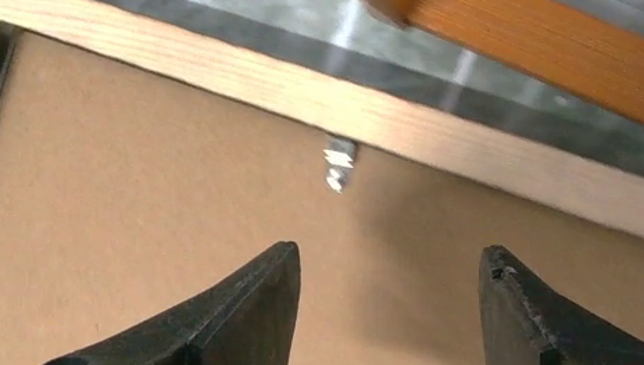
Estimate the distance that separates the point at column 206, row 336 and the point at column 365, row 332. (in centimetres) about 10.0 centimeters
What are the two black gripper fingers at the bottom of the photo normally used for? Grasping and holding objects
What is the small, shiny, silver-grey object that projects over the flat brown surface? A small metal tab or clip
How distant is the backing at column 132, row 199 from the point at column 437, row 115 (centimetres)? about 10.2 centimeters
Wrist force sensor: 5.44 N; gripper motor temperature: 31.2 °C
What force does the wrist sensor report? The wrist force sensor reports 5.44 N.
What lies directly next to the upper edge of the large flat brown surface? A pale wooden strip
